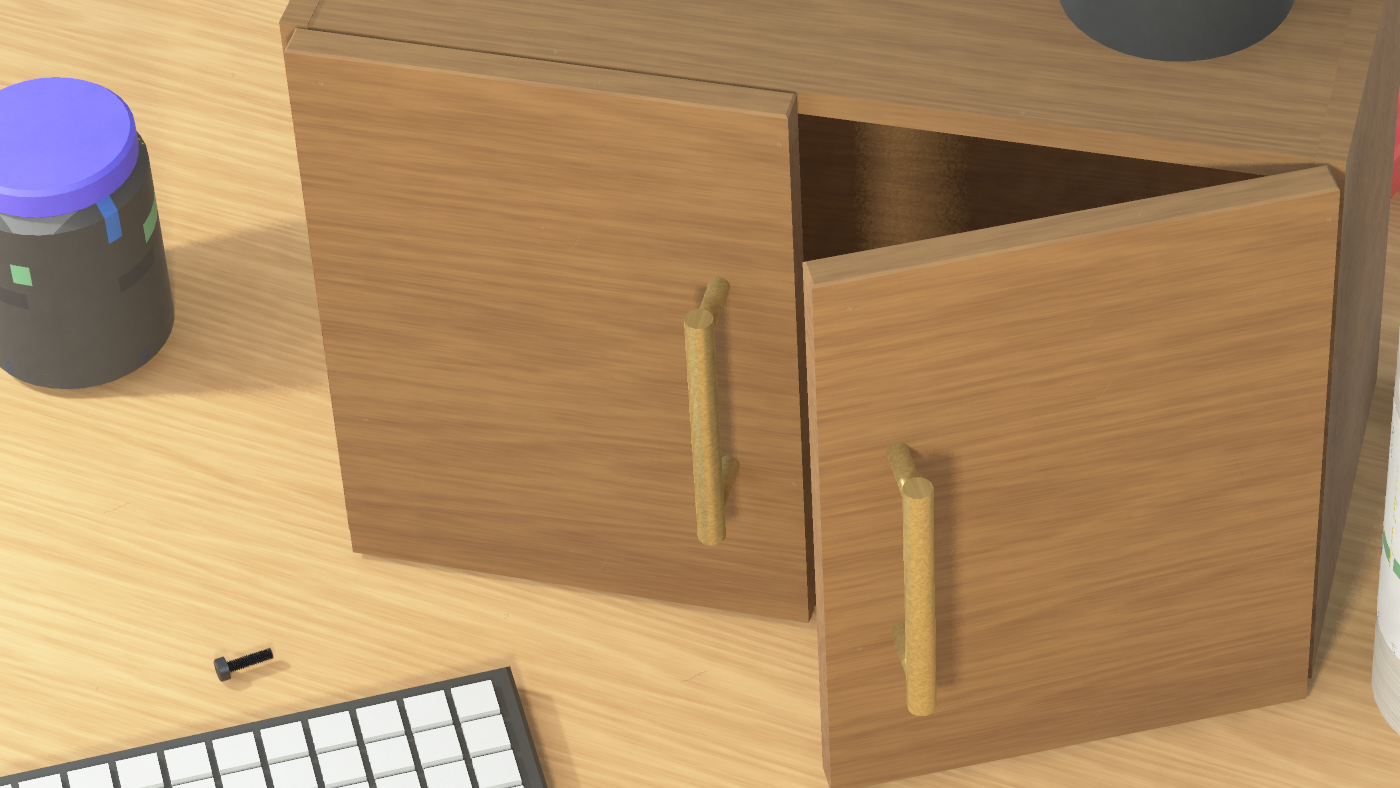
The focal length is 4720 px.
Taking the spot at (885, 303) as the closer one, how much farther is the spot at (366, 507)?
0.26 m
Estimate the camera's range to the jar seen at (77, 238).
1.94 m
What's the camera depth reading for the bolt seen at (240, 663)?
1.87 m
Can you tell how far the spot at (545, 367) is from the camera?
1.82 m
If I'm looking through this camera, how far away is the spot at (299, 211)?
2.08 m
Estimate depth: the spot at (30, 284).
1.95 m
